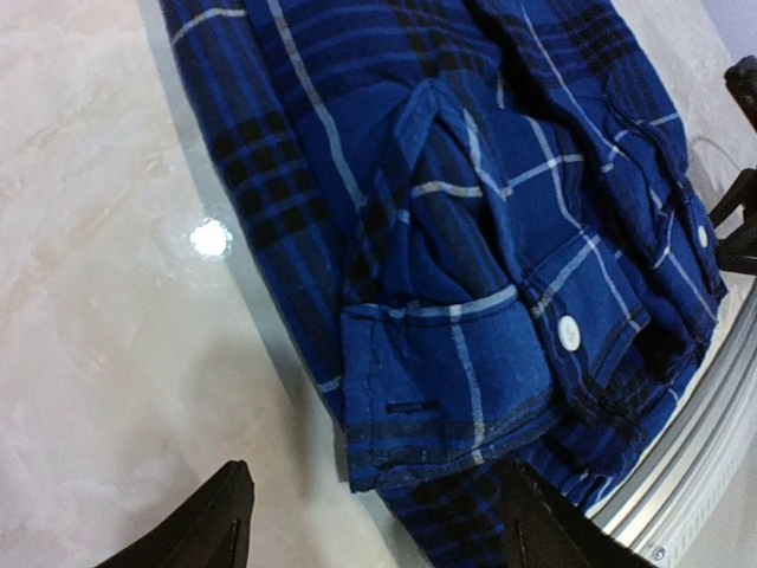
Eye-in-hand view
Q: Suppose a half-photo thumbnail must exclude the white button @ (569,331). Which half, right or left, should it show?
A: left
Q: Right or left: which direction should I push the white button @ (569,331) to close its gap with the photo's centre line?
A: left
